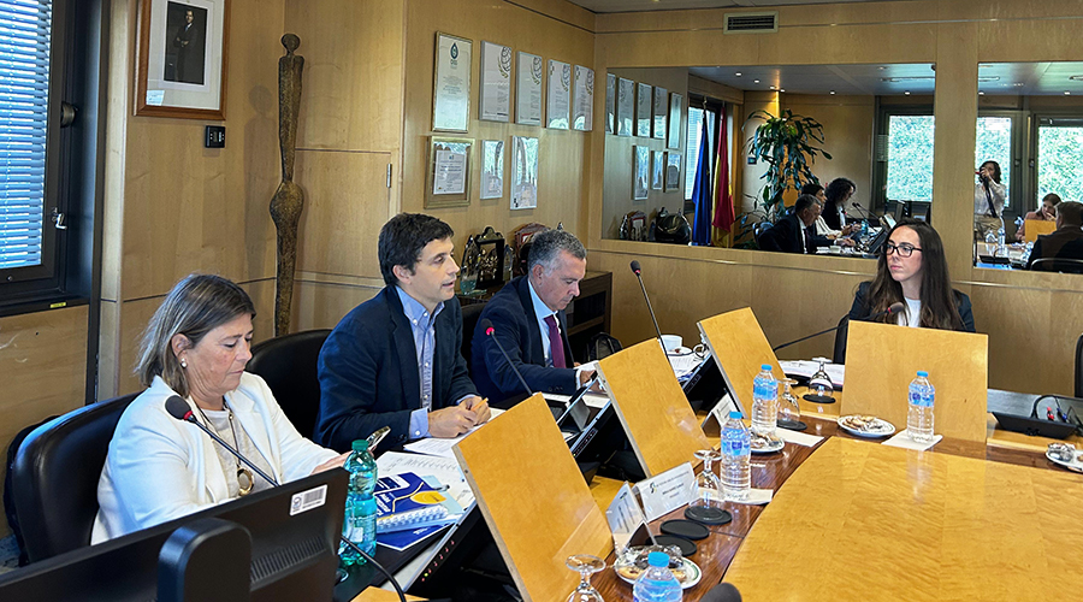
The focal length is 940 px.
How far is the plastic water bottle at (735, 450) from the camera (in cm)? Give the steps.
Edge pixels: (735, 411), (735, 501)
Physical size ≈ 20.2 cm
Size in the image = 501 − 411 = 90 px
Depth = focal length × physical size ÷ size in the image = 940 × 20.2 ÷ 90 = 211.0 cm
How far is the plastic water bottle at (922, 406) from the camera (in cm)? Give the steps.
Edge pixels: (920, 370), (920, 443)
Physical size ≈ 20.8 cm
Size in the image = 443 − 370 = 73 px
Depth = focal length × physical size ÷ size in the image = 940 × 20.8 ÷ 73 = 267.8 cm
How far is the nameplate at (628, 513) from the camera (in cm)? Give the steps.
Edge pixels: (628, 483), (619, 553)
Physical size ≈ 13.0 cm
Size in the image = √((628 − 619)² + (553 − 483)²) = 71 px
Depth = focal length × physical size ÷ size in the image = 940 × 13.0 ÷ 71 = 172.1 cm
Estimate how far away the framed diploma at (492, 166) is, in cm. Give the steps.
Edge pixels: (493, 139), (491, 199)
Physical size ≈ 30.5 cm
Size in the image = √((493 − 491)² + (199 − 139)²) = 60 px
Depth = focal length × physical size ÷ size in the image = 940 × 30.5 ÷ 60 = 477.8 cm
